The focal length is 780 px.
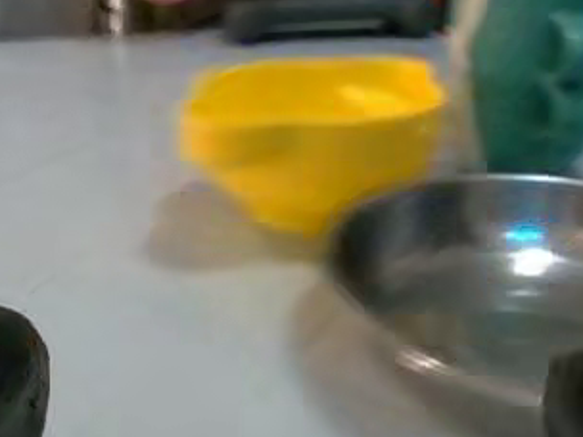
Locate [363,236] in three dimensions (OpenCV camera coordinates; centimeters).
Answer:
(2.6, 0.7, 28.3)

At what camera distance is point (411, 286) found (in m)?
0.281

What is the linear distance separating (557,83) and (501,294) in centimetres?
11.3

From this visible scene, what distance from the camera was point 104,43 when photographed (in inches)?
29.38

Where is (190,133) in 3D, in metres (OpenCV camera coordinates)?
(-0.038, -0.032, 0.297)

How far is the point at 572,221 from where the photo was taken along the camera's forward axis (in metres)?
0.305

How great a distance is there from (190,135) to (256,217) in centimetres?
5.9

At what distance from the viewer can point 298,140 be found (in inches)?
11.66

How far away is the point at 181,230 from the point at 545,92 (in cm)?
16.9

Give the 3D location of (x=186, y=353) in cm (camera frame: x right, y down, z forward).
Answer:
(-3.4, 4.4, 25.0)

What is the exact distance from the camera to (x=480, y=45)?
0.373 metres

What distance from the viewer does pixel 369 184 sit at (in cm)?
31.1

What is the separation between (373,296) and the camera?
0.271m

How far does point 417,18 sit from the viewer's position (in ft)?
2.470

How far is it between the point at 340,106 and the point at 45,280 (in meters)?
0.170

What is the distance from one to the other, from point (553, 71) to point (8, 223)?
0.815ft

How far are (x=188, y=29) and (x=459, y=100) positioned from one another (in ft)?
1.550

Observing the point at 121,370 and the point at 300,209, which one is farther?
the point at 300,209

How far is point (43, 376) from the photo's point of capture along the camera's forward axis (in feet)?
0.309
